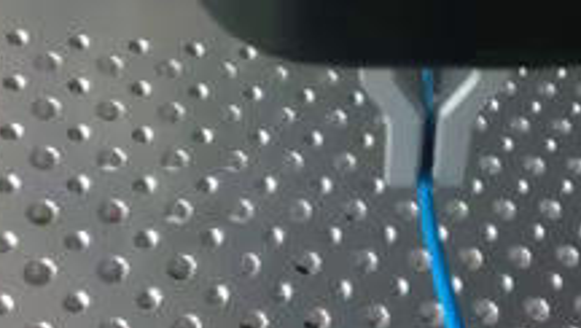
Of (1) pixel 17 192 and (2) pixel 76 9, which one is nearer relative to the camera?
(1) pixel 17 192

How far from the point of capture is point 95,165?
0.270m

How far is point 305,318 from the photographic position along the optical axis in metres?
0.259

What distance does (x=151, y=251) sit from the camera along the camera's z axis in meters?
0.258

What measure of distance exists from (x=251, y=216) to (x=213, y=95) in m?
0.051

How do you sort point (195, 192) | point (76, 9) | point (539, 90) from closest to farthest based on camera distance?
point (195, 192) → point (76, 9) → point (539, 90)

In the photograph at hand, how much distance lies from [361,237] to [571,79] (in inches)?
5.39

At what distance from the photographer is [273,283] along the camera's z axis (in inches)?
10.26

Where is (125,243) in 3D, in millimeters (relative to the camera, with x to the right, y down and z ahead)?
(-50, 24, 257)

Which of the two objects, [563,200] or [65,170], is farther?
[563,200]

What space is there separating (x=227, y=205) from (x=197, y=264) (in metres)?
0.024

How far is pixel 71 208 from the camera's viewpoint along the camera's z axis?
259mm

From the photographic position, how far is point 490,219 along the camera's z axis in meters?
0.295

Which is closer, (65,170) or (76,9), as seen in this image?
(65,170)

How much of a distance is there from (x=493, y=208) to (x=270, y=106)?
9.1cm

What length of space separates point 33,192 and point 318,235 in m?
0.090

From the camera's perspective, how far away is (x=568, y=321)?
0.912ft

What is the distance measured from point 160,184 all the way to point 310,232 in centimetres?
5.2

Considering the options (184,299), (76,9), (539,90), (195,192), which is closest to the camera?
(184,299)

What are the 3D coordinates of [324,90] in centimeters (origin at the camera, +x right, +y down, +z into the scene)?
(1.3, -2.8, 31.1)

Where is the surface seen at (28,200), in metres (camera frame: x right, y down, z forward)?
(-0.079, 0.011, 0.258)

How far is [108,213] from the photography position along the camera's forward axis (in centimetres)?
26.5

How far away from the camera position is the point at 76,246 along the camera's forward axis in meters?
0.256
